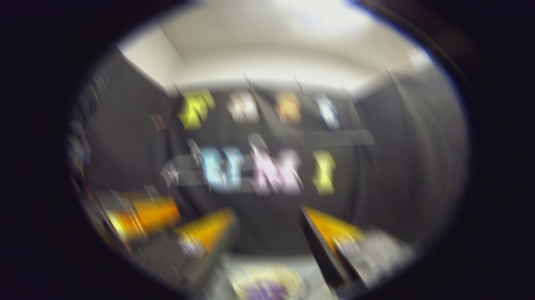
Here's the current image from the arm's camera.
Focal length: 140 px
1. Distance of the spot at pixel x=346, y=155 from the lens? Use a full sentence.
In camera coordinates, the spot at pixel x=346, y=155 has a depth of 39.9 inches.
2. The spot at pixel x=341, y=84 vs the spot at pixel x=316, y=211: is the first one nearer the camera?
nope
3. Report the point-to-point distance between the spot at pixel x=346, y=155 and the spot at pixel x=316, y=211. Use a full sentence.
The straight-line distance between the spot at pixel x=346, y=155 and the spot at pixel x=316, y=211 is 23.5 inches.
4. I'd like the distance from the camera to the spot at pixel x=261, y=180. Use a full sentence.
The camera is separated from the spot at pixel x=261, y=180 by 37.8 inches.
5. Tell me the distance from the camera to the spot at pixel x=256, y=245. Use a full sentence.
From the lens, the spot at pixel x=256, y=245 is about 34.5 inches away.
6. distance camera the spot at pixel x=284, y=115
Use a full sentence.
The spot at pixel x=284, y=115 sits 41.5 inches from the camera.
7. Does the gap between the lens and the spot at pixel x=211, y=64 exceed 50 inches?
yep
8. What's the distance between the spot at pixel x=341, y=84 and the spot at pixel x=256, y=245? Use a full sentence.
A string stretched from the spot at pixel x=341, y=84 to the spot at pixel x=256, y=245 would measure 99.1 inches.
